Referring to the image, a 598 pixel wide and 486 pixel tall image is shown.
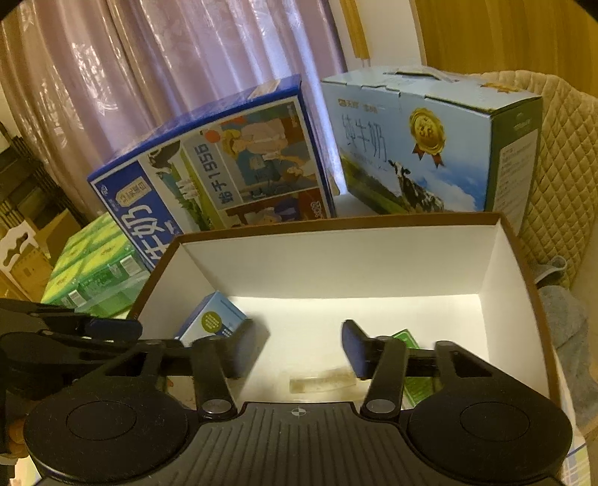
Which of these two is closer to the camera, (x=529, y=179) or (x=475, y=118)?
(x=475, y=118)

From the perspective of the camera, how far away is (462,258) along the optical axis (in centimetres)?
23.8

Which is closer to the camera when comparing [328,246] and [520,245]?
[520,245]

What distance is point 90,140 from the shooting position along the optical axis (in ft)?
3.627

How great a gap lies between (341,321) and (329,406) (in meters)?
0.255

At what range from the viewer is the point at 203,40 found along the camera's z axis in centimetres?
86.4

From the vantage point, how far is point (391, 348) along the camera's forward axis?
0.281 feet

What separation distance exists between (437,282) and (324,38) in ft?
3.603

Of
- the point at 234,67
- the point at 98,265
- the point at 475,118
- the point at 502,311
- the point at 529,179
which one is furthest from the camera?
the point at 234,67

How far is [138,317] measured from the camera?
0.245 m

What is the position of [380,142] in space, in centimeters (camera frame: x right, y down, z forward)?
(9.9, -13.9, 30.8)

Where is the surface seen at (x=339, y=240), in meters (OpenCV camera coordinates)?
(0.038, -0.017, 0.259)

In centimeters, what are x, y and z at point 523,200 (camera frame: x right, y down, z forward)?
(26.3, -6.7, 24.2)

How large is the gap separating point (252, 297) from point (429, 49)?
1.452 ft

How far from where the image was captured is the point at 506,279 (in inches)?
7.50

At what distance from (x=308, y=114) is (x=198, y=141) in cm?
11.2

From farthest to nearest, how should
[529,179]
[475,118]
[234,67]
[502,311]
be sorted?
[234,67], [529,179], [502,311], [475,118]

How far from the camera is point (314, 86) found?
106.7 cm

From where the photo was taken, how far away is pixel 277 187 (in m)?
0.291

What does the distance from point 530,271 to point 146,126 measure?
1.479 m

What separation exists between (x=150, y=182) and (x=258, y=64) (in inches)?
38.54

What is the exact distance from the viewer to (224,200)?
0.302 m
